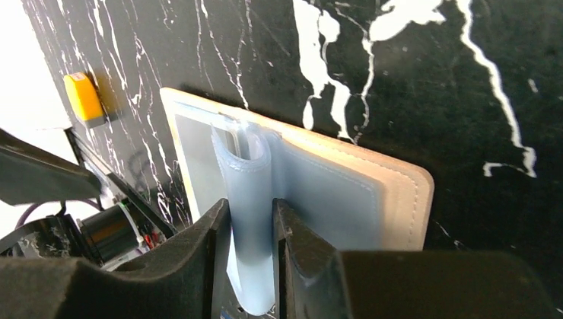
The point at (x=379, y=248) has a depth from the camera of 110 mm.
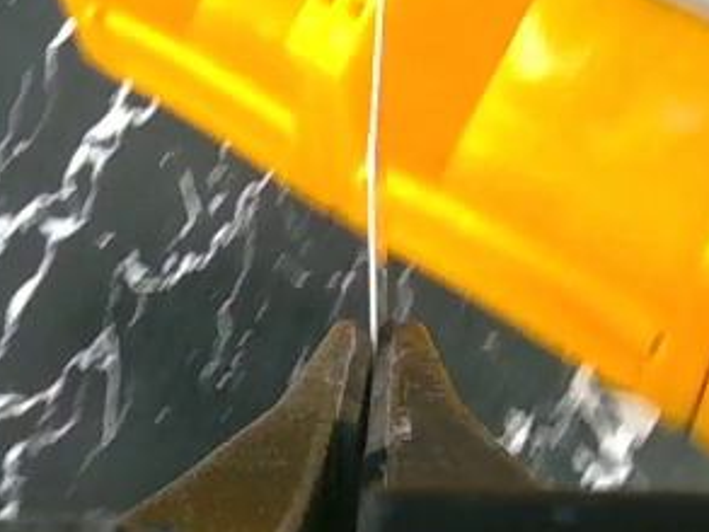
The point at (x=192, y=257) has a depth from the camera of 382 mm.
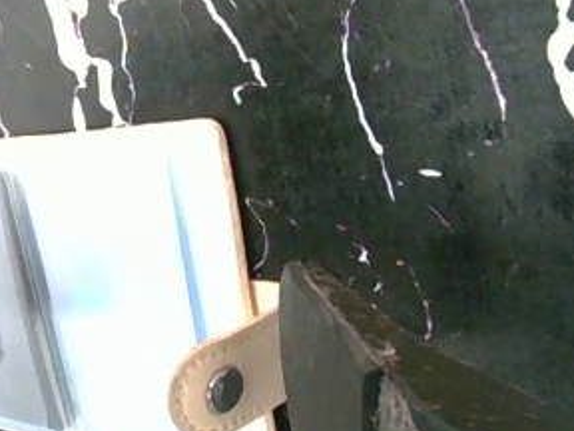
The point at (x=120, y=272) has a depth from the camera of 236 mm.
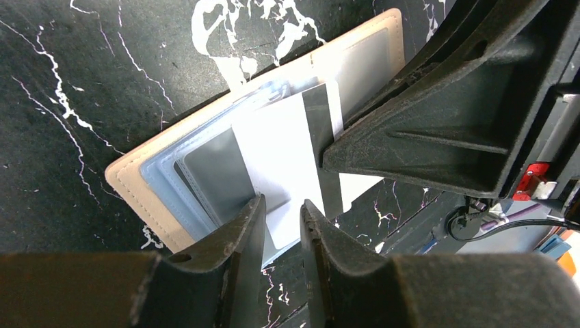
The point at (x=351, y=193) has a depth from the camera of 189 mm.
